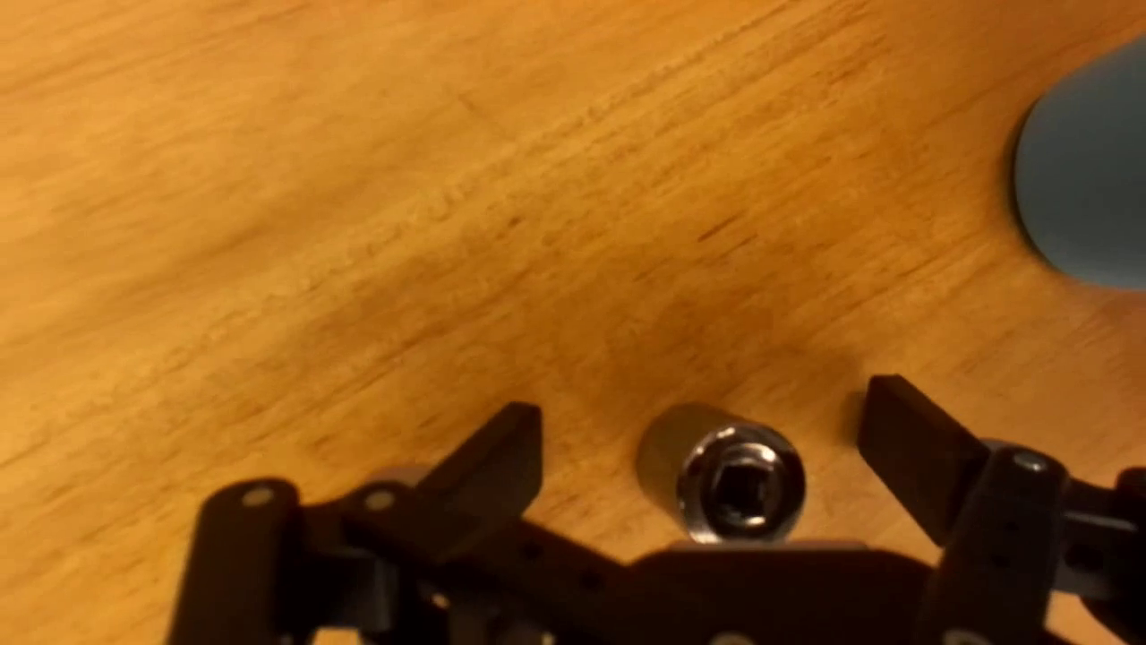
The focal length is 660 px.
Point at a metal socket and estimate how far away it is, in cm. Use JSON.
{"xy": [715, 469], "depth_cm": 12.4}
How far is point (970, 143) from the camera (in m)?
0.16
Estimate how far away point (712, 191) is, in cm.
14.6
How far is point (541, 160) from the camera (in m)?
0.14
